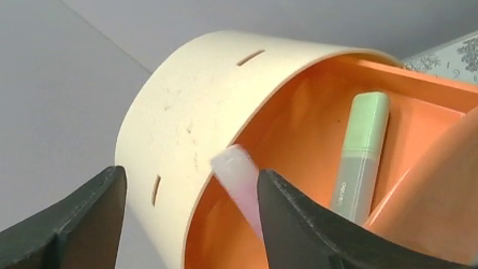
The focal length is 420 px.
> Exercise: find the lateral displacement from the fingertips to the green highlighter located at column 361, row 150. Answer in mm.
Right: 100 millimeters.
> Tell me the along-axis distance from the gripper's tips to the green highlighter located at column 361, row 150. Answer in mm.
About 68 millimeters.
